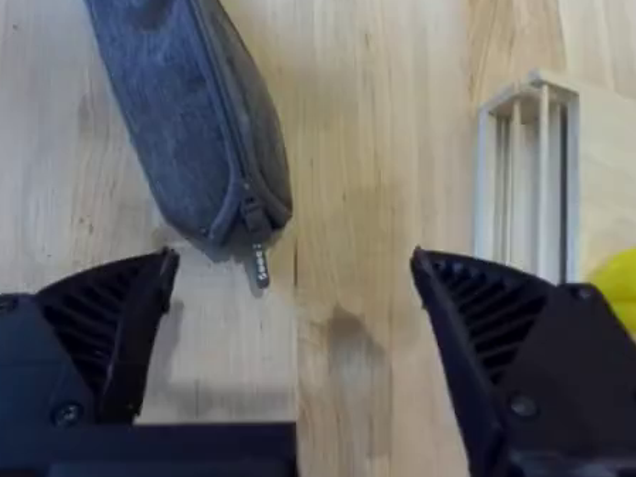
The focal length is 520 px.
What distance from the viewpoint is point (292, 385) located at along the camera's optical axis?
12.60 inches

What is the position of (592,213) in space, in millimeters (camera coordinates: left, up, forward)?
(-172, 16, 336)

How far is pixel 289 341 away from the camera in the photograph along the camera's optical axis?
32.4cm

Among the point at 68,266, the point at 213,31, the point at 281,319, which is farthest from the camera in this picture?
the point at 281,319

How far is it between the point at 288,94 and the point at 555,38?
237mm

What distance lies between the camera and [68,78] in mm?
314

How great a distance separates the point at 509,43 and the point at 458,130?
0.308 ft

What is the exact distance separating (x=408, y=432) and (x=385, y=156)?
186 millimetres

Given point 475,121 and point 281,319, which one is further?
point 475,121

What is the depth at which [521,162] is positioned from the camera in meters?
0.367

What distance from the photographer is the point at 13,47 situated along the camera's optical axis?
1.010 feet

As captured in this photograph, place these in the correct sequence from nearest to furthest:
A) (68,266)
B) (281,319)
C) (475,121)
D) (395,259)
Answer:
1. (68,266)
2. (281,319)
3. (395,259)
4. (475,121)

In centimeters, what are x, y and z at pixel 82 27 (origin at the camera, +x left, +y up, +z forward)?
(15.0, 13.5, 32.3)

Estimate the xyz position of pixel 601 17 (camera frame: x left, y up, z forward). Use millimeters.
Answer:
(-240, 188, 452)

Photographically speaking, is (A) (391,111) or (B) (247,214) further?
(A) (391,111)

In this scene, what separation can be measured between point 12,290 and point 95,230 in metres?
0.056

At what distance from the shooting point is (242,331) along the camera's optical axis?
31.7 centimetres

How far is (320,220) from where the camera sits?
34.5 centimetres

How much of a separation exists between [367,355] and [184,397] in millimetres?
117

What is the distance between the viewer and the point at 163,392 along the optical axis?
0.298 m

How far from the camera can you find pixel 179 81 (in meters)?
0.257

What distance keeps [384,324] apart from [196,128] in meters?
0.177

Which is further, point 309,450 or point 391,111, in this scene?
point 391,111
